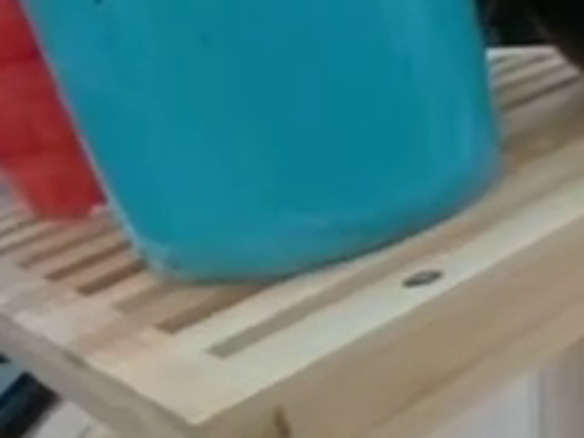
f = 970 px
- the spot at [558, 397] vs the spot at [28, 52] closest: The spot at [28, 52].
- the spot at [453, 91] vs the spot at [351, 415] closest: The spot at [351, 415].
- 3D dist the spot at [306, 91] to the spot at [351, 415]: 0.069 m.
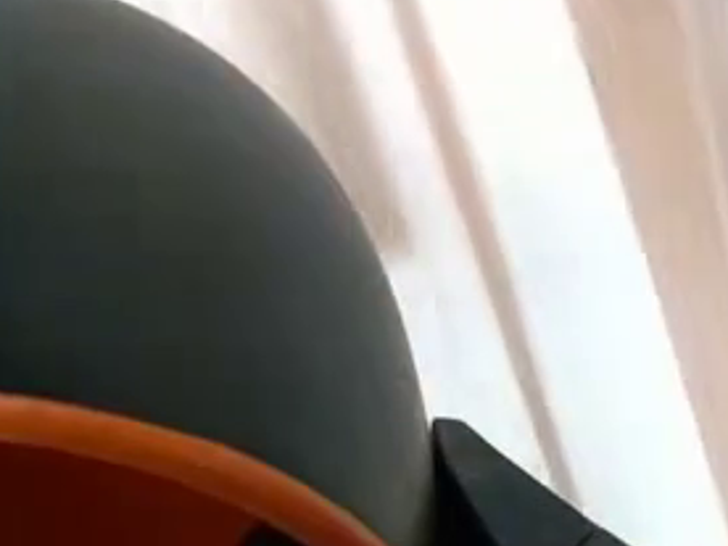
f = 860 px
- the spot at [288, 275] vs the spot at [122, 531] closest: The spot at [288, 275].
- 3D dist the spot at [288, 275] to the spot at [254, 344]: 0.009 m.
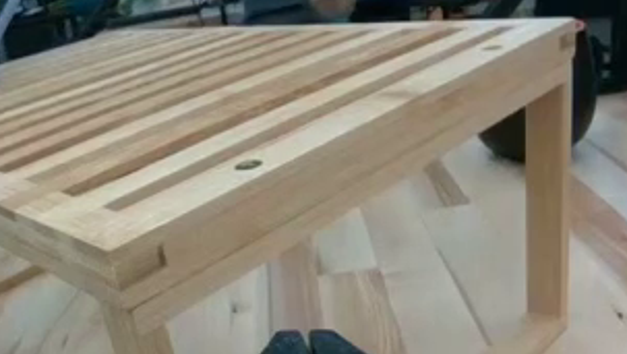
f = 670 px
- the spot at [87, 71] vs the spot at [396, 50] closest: The spot at [396, 50].
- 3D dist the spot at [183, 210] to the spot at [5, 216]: 0.065 m.
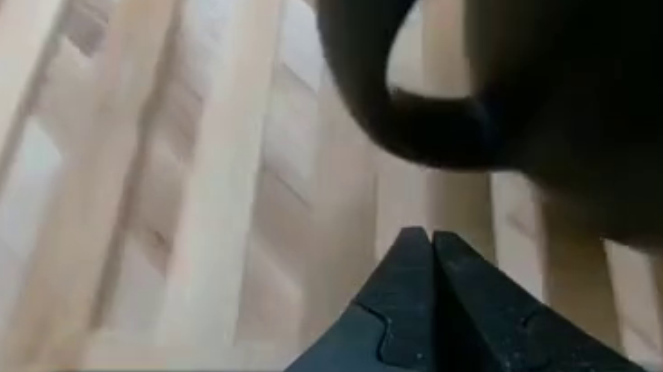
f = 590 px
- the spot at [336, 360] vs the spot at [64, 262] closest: The spot at [336, 360].
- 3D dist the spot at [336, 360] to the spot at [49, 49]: 0.128 m.
